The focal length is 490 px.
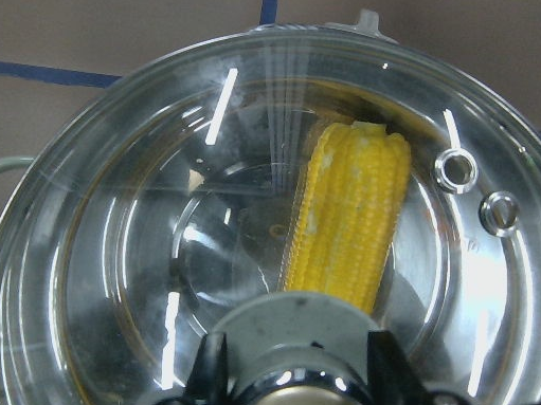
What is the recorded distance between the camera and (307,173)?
253mm

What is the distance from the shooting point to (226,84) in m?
0.211

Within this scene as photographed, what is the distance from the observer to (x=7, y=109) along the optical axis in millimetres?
320

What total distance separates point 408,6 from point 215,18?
12.5 centimetres

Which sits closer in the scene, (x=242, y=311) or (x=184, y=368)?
(x=242, y=311)

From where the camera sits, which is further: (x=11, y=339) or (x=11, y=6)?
(x=11, y=6)

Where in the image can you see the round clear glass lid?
(130, 245)

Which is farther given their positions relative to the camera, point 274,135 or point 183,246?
point 183,246

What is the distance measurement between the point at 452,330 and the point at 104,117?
7.76 inches

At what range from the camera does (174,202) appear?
0.912ft

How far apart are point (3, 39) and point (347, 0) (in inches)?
8.88

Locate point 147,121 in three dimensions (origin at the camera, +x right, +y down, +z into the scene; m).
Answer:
(-0.052, -0.034, 0.205)

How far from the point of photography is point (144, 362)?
263 mm

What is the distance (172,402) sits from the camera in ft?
0.369

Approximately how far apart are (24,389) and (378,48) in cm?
20.5

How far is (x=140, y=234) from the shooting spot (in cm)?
26.9

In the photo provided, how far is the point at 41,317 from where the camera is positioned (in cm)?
21.9

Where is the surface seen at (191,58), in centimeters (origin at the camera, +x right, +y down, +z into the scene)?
(-3.2, -5.7, 19.3)
